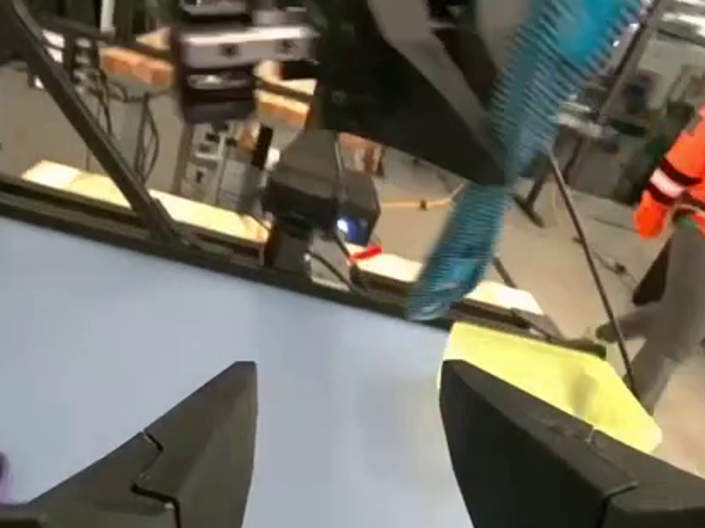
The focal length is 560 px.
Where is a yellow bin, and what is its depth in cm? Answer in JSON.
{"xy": [569, 377], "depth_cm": 61.3}
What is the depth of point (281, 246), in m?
0.641
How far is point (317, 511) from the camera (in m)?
0.394
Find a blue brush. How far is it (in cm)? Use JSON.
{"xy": [573, 26], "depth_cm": 11.9}
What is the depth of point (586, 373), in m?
0.605
